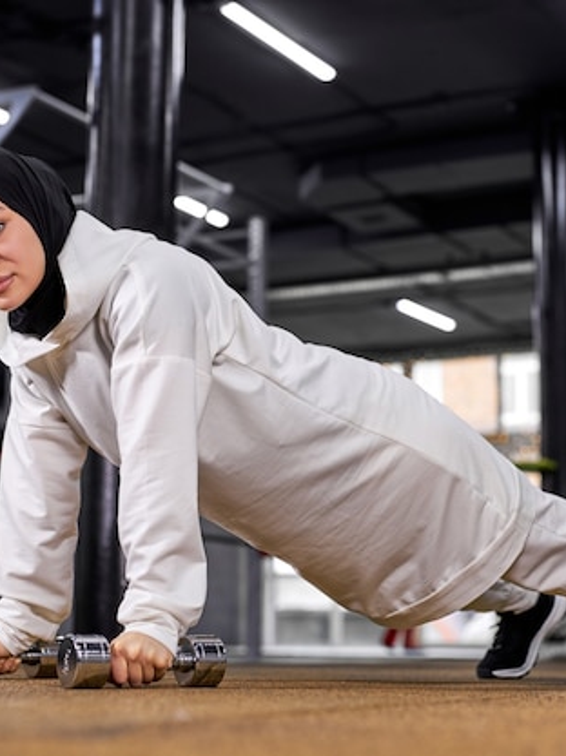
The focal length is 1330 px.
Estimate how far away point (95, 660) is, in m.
1.555
